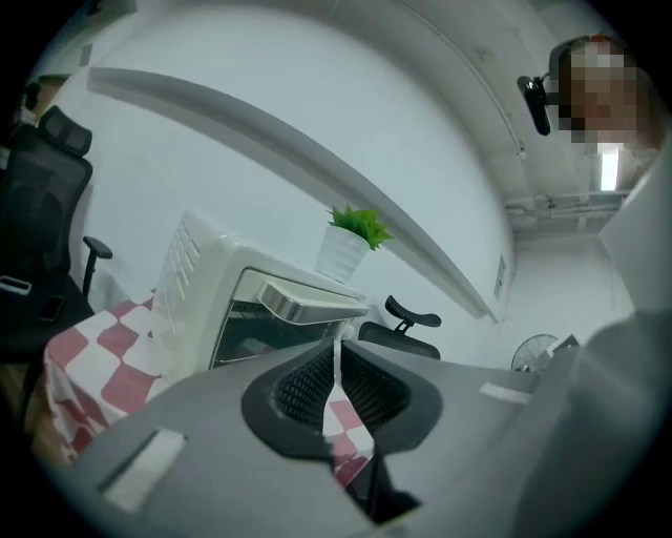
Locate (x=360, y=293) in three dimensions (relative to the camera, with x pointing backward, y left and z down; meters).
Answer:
(-0.404, -0.061, 0.070)

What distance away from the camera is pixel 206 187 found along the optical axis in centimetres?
53.5

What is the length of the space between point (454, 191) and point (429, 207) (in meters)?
0.39

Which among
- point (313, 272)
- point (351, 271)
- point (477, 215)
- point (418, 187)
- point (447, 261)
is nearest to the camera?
point (313, 272)

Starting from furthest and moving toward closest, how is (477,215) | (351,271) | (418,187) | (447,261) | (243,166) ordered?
(477,215), (447,261), (418,187), (243,166), (351,271)

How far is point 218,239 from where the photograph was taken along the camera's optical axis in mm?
110

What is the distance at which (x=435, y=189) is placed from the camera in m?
0.85

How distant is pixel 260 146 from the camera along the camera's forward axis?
0.61m

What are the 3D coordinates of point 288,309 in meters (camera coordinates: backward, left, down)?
(-0.130, 0.042, 0.037)

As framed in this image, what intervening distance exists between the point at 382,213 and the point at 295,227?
0.50 metres

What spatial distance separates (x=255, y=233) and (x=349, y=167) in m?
0.50

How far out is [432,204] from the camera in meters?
0.84

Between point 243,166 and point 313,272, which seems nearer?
point 313,272

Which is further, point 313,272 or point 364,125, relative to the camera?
point 364,125

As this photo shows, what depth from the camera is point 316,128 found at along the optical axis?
21.75 inches

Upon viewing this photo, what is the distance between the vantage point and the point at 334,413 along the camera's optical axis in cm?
27.3

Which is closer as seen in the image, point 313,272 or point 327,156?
point 313,272

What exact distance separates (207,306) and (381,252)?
2.877 ft

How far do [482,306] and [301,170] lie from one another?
218.5 cm

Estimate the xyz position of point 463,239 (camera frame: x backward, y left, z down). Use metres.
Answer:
(-1.008, -0.960, -0.212)

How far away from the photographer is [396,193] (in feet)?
2.38

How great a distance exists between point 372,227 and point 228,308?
269 mm

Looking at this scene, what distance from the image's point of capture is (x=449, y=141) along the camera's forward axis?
37.26 inches
